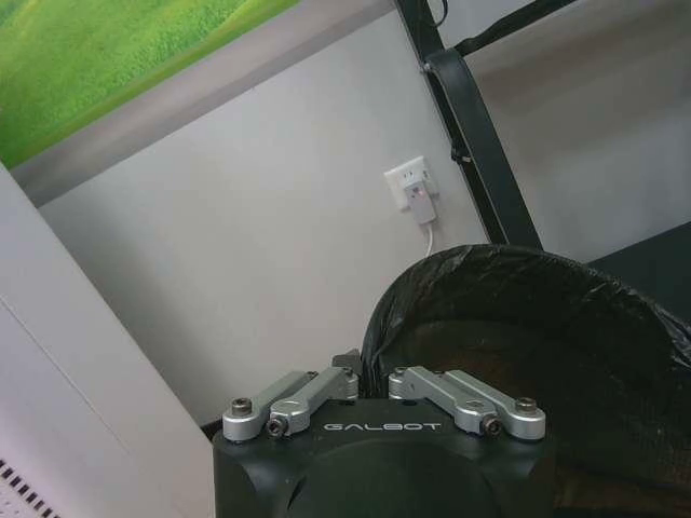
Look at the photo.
Input: For pixel 267,319 and the bin @ 540,345, which is farther from the camera?
Output: pixel 267,319
Input: Distance of pixel 525,302 from the lens (cm)? Number only.
Output: 31.3
Input: Between the bin @ 540,345 and pixel 517,146, how far is it (cm)? Number only.
Output: 62.2
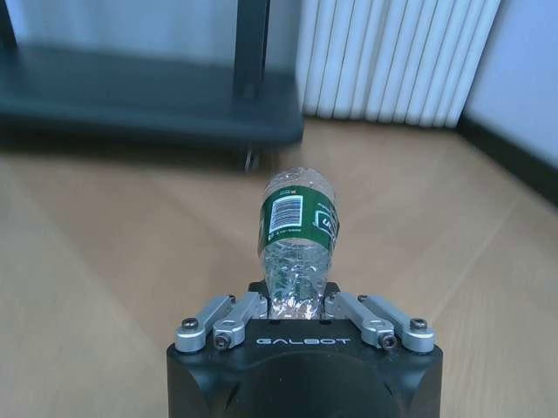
Input: For pixel 65,144 and pixel 56,187, which is farther from the camera?
Output: pixel 65,144
Input: Distance of pixel 146,319 from the lens (cm)? Number only.
Output: 27.5
Input: Between pixel 146,319 and pixel 56,187, how far is it (cm)? Number only.
Output: 25.3
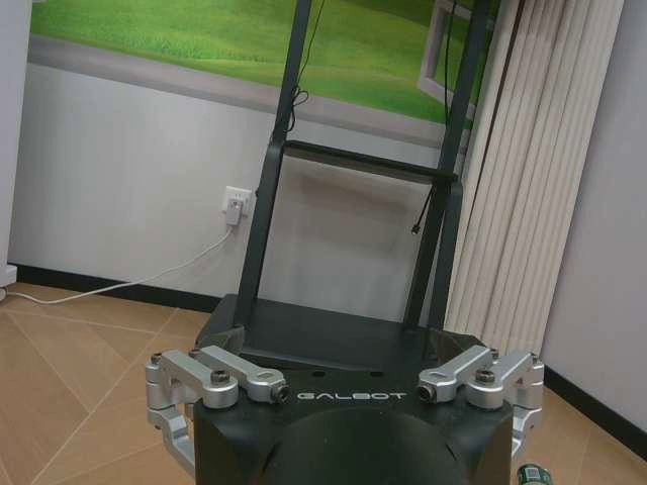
Input: For pixel 578,91 and pixel 102,382, which is farther from the camera?
Output: pixel 578,91
Input: Distance of pixel 15,294 from the lens (cm)? Number only.
Output: 116.5
Input: Between pixel 342,143 and pixel 15,294, how far is it (cm)? Number only.
Output: 110.0
